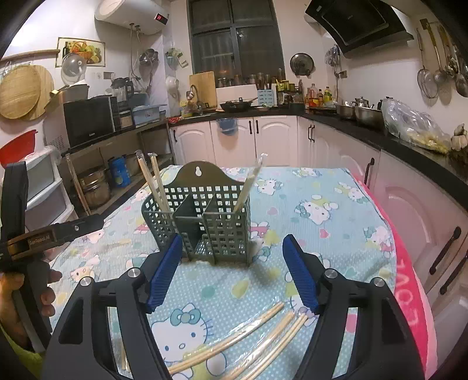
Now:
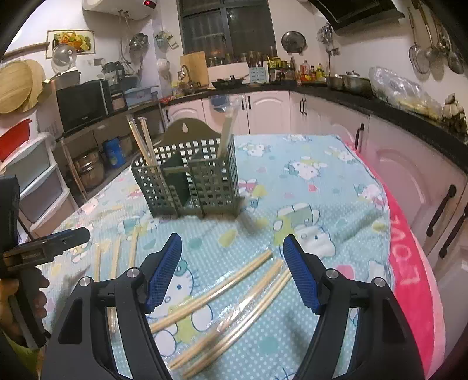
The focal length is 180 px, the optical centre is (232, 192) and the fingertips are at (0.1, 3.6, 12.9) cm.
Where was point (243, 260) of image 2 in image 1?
[255, 312]
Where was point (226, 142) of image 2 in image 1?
[244, 198]
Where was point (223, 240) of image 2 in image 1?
[236, 291]
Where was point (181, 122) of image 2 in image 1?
[195, 165]
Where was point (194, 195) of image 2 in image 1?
[206, 239]
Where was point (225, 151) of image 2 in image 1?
[243, 206]
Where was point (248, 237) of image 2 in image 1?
[260, 288]
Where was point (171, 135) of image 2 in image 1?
[183, 177]
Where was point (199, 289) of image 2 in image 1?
[213, 338]
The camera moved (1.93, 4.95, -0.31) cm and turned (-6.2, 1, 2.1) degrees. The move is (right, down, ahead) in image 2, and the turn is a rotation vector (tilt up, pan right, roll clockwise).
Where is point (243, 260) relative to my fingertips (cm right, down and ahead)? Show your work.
In image 1: (255, 312)
Lens distortion: too large to triangulate
Estimated depth ≈ 22.4 cm
Right of the camera ≈ 1.4 cm
Down from the camera ≈ 9.0 cm
From the fingertips = (right, down, depth) - fingertips = (1.4, 9.0, 22.4) - (0.1, 3.6, 12.9) = (1.3, 5.4, 9.5) cm
Between the fingers? no
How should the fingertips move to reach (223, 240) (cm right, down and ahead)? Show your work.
In image 1: (236, 291)
Lens distortion: too large to triangulate
Estimated depth ≈ 25.7 cm
Right of the camera ≈ -1.3 cm
Down from the camera ≈ 7.1 cm
From the fingertips = (right, down, depth) - fingertips = (-1.3, 7.1, 25.7) - (0.1, 3.6, 12.9) = (-1.4, 3.5, 12.8) cm
Between the fingers? no
